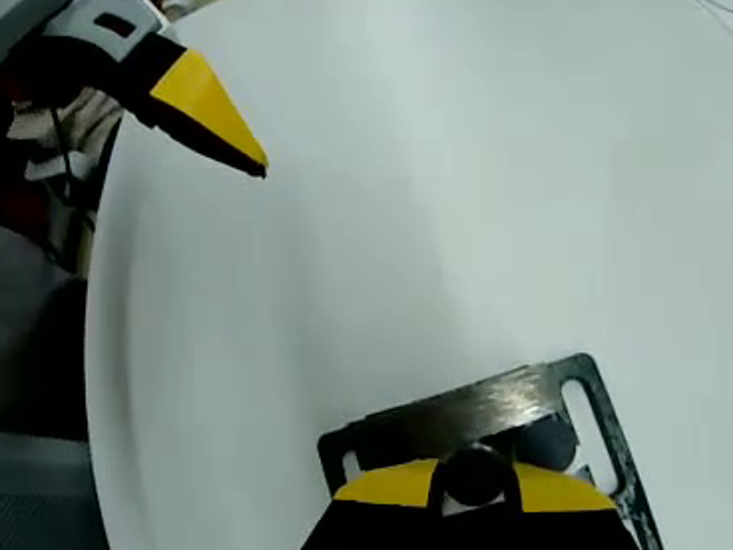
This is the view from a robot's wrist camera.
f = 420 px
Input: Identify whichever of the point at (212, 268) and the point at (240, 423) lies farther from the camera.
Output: The point at (212, 268).
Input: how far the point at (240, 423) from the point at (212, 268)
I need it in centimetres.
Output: 9.7 cm.
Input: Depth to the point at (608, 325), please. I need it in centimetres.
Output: 18.1 cm.
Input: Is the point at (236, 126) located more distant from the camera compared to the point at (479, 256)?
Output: No.
